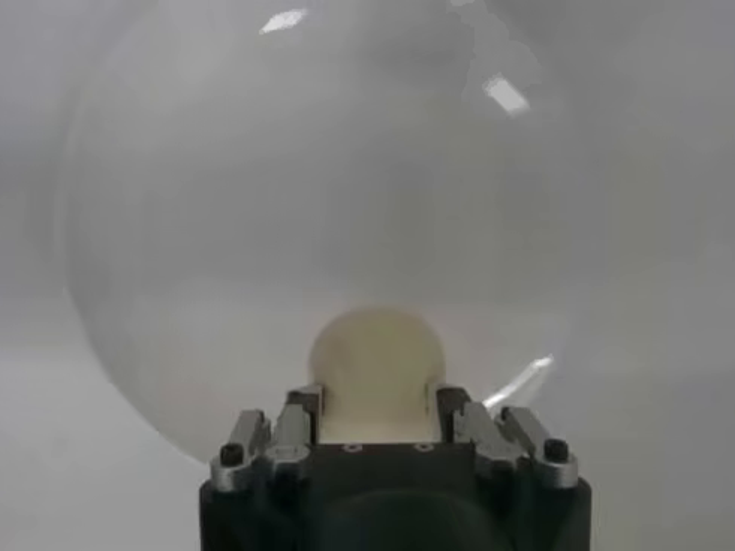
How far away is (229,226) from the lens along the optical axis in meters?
0.295

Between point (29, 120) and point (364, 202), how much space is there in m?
0.197

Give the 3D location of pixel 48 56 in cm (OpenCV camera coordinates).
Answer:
(-17.9, -12.3, 27.4)

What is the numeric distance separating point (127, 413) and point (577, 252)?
306 mm

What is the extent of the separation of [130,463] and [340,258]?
0.593 ft

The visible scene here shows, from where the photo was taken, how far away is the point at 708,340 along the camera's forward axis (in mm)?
362

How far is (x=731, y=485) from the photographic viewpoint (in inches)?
14.90

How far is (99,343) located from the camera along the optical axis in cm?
28.9

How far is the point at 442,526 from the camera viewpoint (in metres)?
0.124

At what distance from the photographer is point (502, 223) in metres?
0.323

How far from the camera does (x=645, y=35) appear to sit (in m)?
0.332

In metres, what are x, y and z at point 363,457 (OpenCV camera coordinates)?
(-0.002, 0.057, 0.155)

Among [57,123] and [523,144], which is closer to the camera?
[57,123]

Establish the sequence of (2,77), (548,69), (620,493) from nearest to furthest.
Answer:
1. (2,77)
2. (548,69)
3. (620,493)

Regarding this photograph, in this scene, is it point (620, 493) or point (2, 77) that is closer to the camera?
point (2, 77)

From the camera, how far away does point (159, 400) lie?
29.8 cm

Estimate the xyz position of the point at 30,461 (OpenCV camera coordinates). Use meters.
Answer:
(-0.203, 0.112, 0.291)

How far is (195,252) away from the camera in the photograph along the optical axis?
11.54 inches

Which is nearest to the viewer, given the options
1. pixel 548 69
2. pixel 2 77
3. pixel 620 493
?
pixel 2 77

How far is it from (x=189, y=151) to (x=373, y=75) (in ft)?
0.388

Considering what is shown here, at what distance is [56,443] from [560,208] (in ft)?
1.147

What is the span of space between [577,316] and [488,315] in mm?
64

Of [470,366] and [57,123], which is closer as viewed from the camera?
[57,123]
